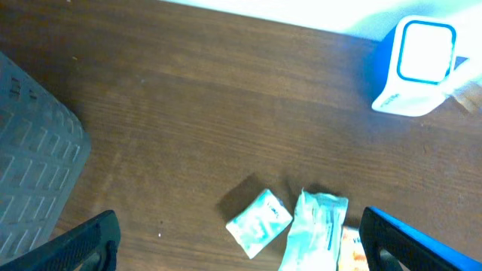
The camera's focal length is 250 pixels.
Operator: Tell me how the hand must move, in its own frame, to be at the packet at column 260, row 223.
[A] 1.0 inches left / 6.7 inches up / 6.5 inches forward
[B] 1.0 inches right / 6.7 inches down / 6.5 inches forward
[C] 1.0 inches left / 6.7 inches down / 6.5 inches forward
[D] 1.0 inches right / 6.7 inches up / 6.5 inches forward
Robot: [B]
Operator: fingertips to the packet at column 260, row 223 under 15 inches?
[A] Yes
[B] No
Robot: [A]
